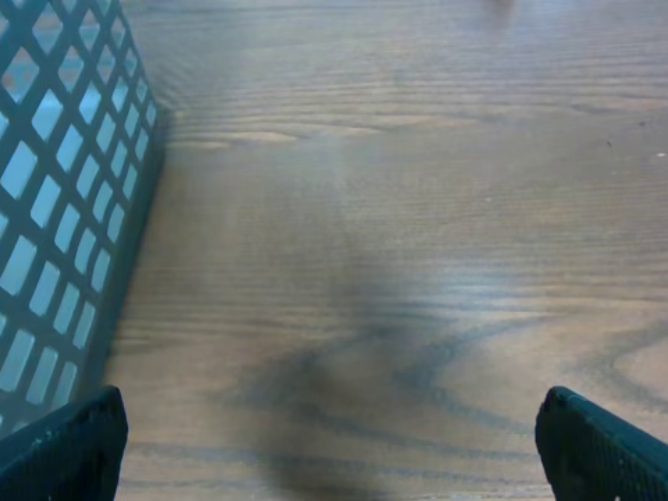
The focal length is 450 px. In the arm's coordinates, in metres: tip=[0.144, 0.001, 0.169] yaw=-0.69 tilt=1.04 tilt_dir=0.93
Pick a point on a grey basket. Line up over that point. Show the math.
Grey basket: pixel (22, 157)
Spot straight below the gripper: (356, 495)
Error right in the picture ≈ -0.144 m
Error up in the picture ≈ 0.123 m
Picture right, in the arm's axes = (cos(yaw), sin(yaw)) = (cos(-0.69), sin(-0.69)) = (0.771, -0.637)
Picture up, in the arm's axes = (-sin(yaw), cos(yaw)) = (0.637, 0.771)
Move = error right × picture right + error up × picture up = -0.144 × (0.771, -0.637) + 0.123 × (0.637, 0.771) = (-0.033, 0.187) m
Goal = tip + move = (0.144, 0.001) + (-0.033, 0.187) = (0.111, 0.188) m
Distance to move = √((-0.033)² + 0.187²) = 0.190 m
Lined up before the move (within 0.02 m)? 0.190 ≥ 0.02, so no
